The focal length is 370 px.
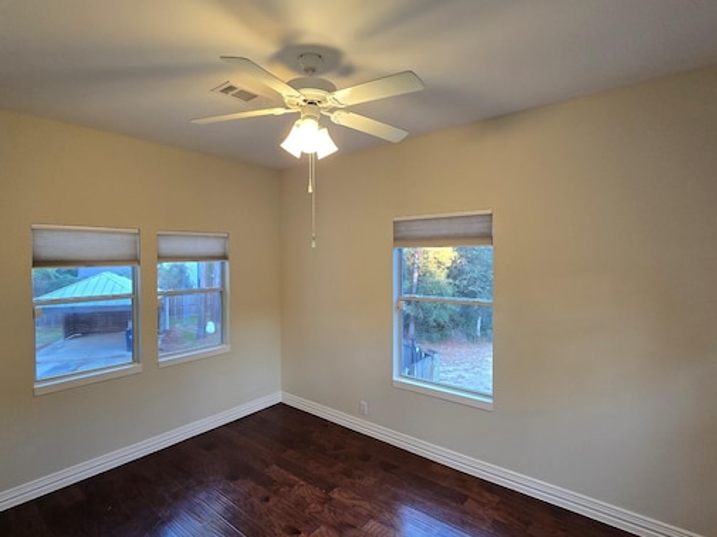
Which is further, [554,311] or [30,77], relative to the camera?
[554,311]

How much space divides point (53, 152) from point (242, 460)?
272cm

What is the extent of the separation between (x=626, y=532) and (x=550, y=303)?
140 centimetres

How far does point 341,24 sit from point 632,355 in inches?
94.8

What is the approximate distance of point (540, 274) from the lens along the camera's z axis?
259cm

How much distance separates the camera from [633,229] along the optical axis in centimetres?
227

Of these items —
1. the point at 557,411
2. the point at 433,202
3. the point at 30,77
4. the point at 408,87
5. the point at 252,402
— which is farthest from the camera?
the point at 252,402

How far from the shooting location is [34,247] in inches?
97.4

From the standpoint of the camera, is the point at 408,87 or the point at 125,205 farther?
the point at 125,205

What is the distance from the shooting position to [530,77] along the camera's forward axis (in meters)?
2.13

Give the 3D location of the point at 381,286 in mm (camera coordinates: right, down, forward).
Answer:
(194, 160, 3367)

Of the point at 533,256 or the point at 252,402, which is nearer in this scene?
the point at 533,256

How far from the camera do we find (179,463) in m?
2.91

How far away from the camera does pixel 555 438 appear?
255 centimetres

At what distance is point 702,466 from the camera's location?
6.92 ft

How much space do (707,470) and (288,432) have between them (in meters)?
2.93

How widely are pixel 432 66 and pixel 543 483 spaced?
2739 mm

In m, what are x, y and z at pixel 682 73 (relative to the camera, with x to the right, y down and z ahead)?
(1.75, -1.06, 2.11)

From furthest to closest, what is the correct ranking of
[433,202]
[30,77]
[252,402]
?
1. [252,402]
2. [433,202]
3. [30,77]

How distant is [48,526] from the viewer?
219cm

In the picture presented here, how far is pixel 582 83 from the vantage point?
2213 mm

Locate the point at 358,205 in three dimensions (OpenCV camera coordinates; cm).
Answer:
(-1, -59, 349)

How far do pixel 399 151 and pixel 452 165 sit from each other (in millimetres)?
510
